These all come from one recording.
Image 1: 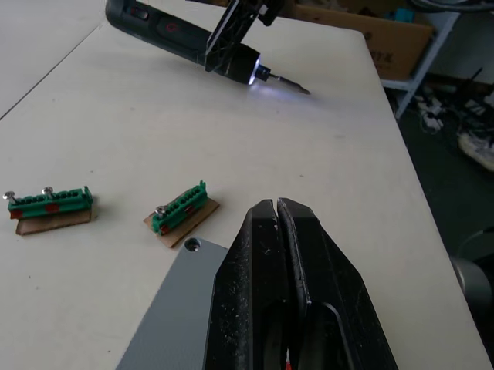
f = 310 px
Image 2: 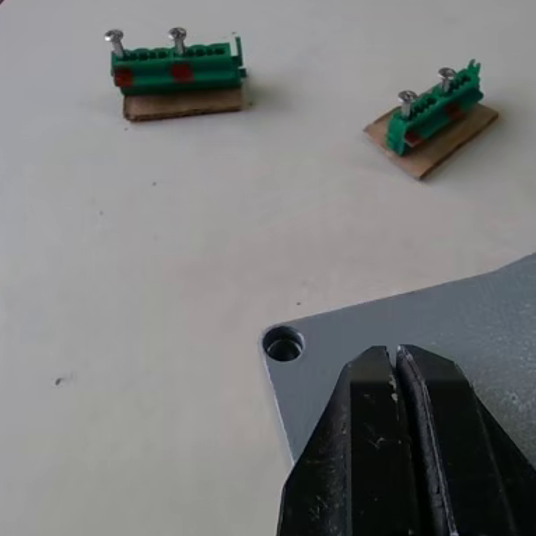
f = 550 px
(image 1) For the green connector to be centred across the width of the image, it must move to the right.
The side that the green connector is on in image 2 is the right.
